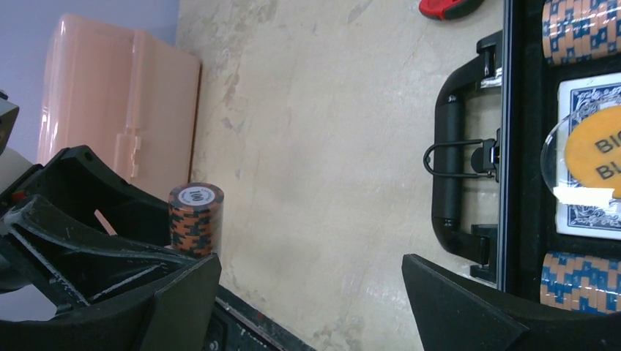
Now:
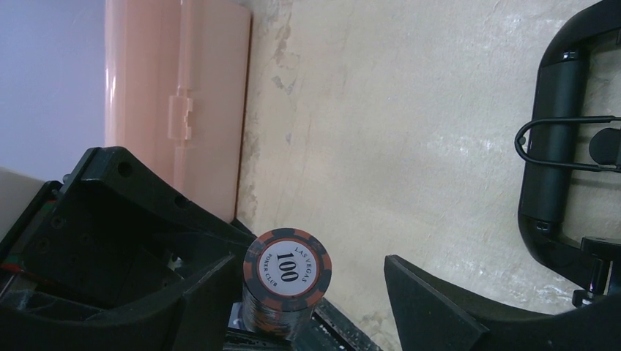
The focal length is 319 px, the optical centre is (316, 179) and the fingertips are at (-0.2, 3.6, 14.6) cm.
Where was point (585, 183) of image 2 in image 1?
[473, 190]
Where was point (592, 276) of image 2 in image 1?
[479, 252]
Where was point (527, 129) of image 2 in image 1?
[431, 150]
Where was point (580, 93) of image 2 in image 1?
[462, 125]
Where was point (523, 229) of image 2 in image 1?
[436, 230]
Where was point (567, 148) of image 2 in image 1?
[458, 164]
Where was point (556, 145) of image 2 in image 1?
[451, 161]
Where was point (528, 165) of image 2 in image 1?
[434, 178]
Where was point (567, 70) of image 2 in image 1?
[452, 109]
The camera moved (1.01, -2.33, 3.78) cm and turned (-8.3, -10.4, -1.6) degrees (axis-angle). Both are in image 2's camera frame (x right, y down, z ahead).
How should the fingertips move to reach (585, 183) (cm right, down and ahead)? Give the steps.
In image 1: (473, 190)
Lens distortion: small
With the camera's turn undone = (473, 190) rotated by (8.3, 10.4, 1.6) degrees = (554, 148)
Shift in y = 148 - 183 = -35 px
Pixels from centre = 148 - 179 = -31 px
Depth = (focal length * move down - pixels from centre * move ahead) / shift = (319 * (-2.33) - (-31) * 3.78) / (-35) = (-743.27 - (-117.18)) / (-35) = -626.09 / (-35) = 17.9 cm
Right of the camera ~ 15.4 cm
Down from the camera ~ 0.2 cm
From the fingertips = (right, down, depth) - fingertips = (15.4, 0.2, 17.9) - (-0.2, 3.6, 14.6) = (15.6, -3.4, 3.3) cm
Between the fingers? no
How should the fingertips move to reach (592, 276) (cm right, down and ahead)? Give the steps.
In image 1: (479, 252)
Lens distortion: small
With the camera's turn undone = (479, 252) rotated by (8.3, 10.4, 1.6) degrees = (553, 216)
Shift in y = 216 - 276 = -60 px
Pixels from centre = 216 - 179 = 37 px
Depth = (focal length * move down - pixels from centre * move ahead) / shift = (319 * (-2.33) - 37 * 3.78) / (-60) = (-743.27 - 139.86) / (-60) = -883.13 / (-60) = 14.7 cm
Right of the camera ~ 12.9 cm
Down from the camera ~ 4.6 cm
From the fingertips = (right, down, depth) - fingertips = (12.9, 4.6, 14.7) - (-0.2, 3.6, 14.6) = (13.1, 1.0, 0.1) cm
Between the fingers? no
